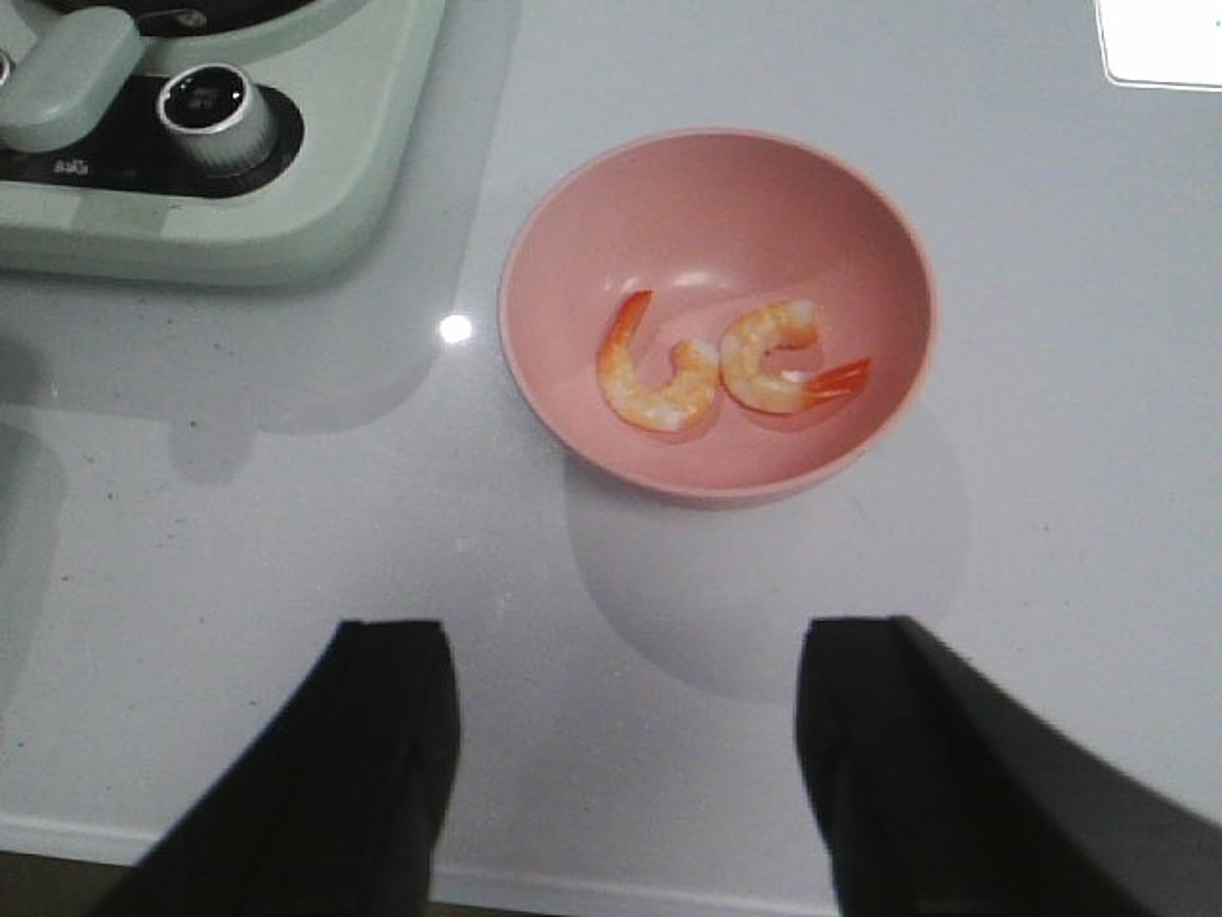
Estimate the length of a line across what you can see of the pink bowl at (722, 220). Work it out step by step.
Actual size ≈ 13.2 cm
Edge pixels: (530, 220), (904, 407)
Size in pixels = √((904 − 530)² + (407 − 220)²) = 418 px
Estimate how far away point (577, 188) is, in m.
0.317
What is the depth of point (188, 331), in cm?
36.5
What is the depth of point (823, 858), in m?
0.277
